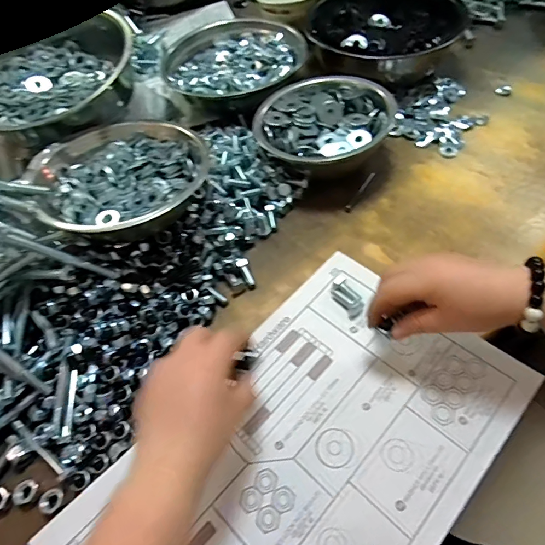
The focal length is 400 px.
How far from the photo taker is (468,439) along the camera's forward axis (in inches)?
12.94

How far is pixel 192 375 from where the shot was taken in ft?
0.897

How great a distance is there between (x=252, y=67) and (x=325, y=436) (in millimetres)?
562

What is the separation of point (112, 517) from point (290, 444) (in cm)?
15.8

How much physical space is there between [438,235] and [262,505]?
33.5cm

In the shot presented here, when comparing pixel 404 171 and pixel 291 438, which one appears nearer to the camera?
pixel 291 438

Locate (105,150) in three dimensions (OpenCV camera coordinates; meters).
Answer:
(-0.191, -0.139, 0.463)

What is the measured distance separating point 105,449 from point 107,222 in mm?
212

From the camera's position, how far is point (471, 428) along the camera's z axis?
333 mm

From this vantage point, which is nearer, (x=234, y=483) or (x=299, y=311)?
(x=234, y=483)

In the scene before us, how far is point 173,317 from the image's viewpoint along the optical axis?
416 mm

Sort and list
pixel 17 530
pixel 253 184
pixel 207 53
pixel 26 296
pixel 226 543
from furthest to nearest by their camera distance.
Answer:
pixel 207 53 → pixel 253 184 → pixel 26 296 → pixel 17 530 → pixel 226 543

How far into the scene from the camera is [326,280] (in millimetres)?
433

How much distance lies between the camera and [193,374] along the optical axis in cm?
27.4

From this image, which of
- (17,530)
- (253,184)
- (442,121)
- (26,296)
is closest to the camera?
(17,530)

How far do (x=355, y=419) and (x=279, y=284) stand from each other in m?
0.166

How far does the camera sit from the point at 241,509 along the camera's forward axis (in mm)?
319

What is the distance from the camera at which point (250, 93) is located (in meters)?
0.605

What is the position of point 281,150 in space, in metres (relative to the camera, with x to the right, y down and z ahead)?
(0.011, -0.151, 0.501)

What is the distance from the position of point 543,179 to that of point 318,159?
0.282 metres

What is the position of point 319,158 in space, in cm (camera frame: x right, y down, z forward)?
(5.5, -13.5, 47.9)

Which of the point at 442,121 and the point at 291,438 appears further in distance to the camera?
the point at 442,121

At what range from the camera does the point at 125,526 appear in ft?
0.727
